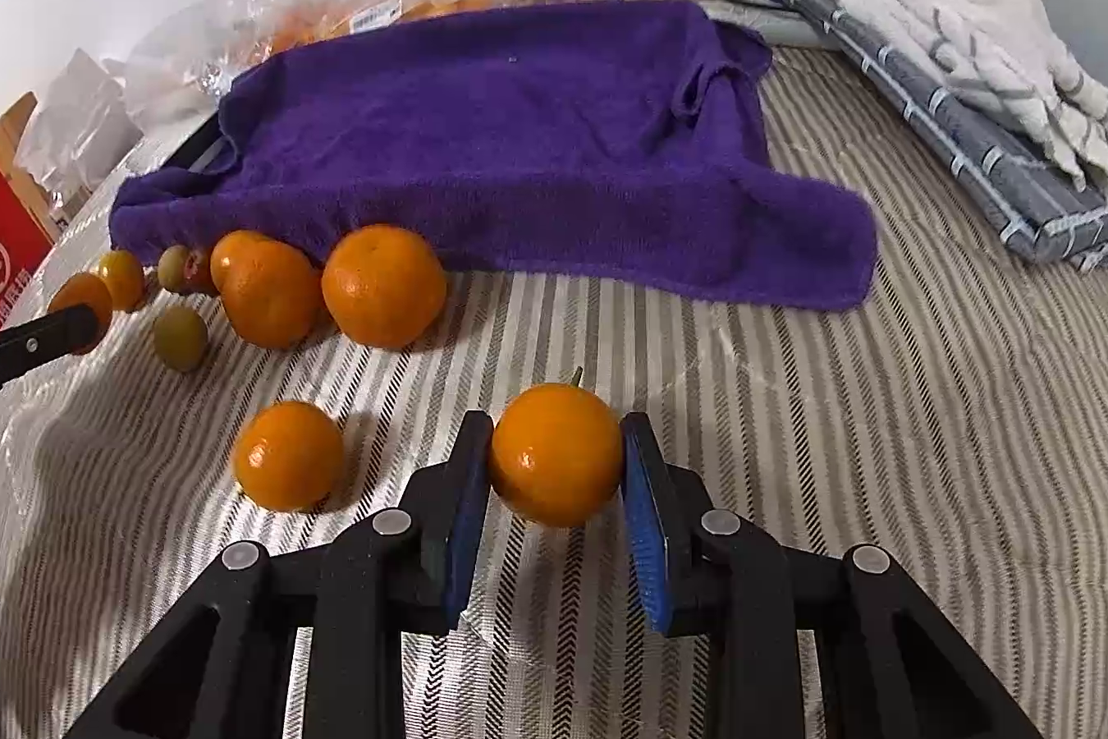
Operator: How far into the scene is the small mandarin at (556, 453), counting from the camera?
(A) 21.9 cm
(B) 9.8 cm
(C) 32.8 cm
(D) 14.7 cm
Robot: B
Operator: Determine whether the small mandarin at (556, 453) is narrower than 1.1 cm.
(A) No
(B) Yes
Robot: A
